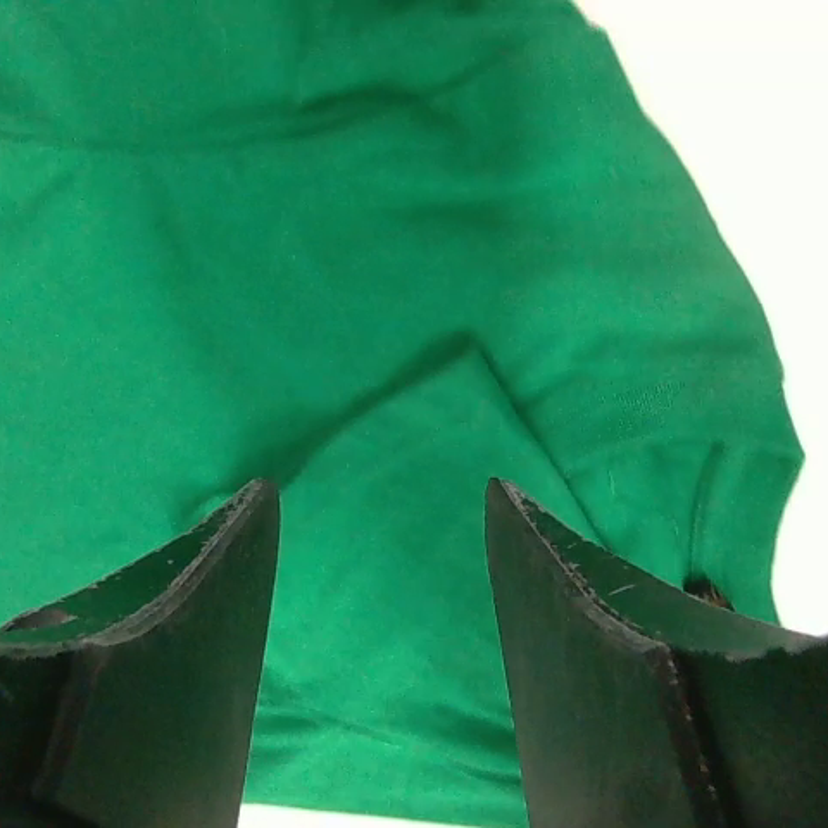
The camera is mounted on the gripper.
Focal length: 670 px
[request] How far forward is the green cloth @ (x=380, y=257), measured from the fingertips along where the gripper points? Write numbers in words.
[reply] Nine centimetres
